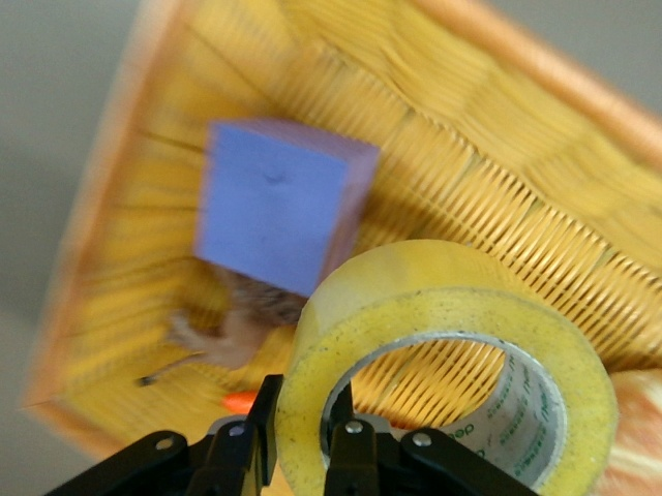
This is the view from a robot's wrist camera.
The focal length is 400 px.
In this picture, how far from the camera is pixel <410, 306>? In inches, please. 4.5in
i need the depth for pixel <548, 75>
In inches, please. 5.1in
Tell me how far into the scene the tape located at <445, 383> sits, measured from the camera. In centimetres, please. 24.2cm
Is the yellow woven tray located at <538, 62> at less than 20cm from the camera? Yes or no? Yes
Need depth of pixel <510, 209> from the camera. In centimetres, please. 20.5cm
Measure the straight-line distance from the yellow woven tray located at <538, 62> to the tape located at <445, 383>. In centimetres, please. 18.2cm
